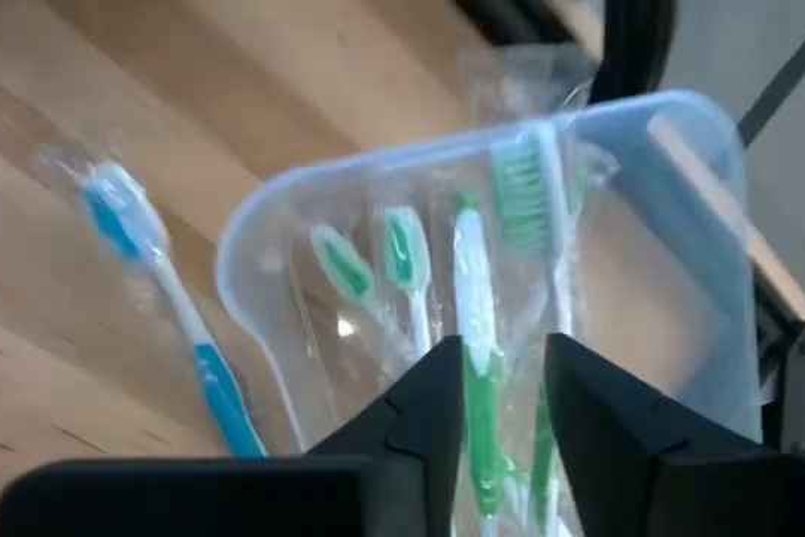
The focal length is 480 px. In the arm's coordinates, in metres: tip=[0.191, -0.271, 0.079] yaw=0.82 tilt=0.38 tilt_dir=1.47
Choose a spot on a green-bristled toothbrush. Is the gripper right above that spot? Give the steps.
Green-bristled toothbrush: at (471, 258)
Spot straight below the gripper: (439, 296)
Offset right in the image ≈ 0.010 m
Offset up in the image ≈ 0.015 m
Image right, in the arm's axes = (cos(yaw), sin(yaw)) = (cos(0.82), sin(0.82)) = (0.682, 0.731)
Image up, in the arm's axes = (-sin(yaw), cos(yaw)) = (-0.731, 0.682)
Move = offset right · image right + offset up · image up = 0.010 · (0.682, 0.731) + 0.015 · (-0.731, 0.682) = (-0.004, 0.018) m
Target = tip + move = (0.191, -0.271) + (-0.004, 0.018) = (0.187, -0.253) m
Distance to move = √((-0.004)² + 0.018²) = 0.018 m
Lined up (within 0.02 m)? 0.018 < 0.02, so yes
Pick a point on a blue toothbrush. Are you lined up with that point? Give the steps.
Blue toothbrush: at (122, 215)
Spot straight below the gripper: (439, 296)
Offset right in the image ≈ -0.097 m
Offset up in the image ≈ 0.030 m
Image right, in the arm's axes = (cos(yaw), sin(yaw)) = (cos(0.82), sin(0.82)) = (0.682, 0.731)
Image up, in the arm's axes = (-sin(yaw), cos(yaw)) = (-0.731, 0.682)
Move = offset right · image right + offset up · image up = -0.097 · (0.682, 0.731) + 0.030 · (-0.731, 0.682) = (-0.088, -0.050) m
Target = tip + move = (0.191, -0.271) + (-0.088, -0.050) = (0.103, -0.321) m
Distance to move = √((-0.088)² + (-0.050)²) = 0.101 m
Lined up (within 0.02 m)? 0.101 ≥ 0.02, so no
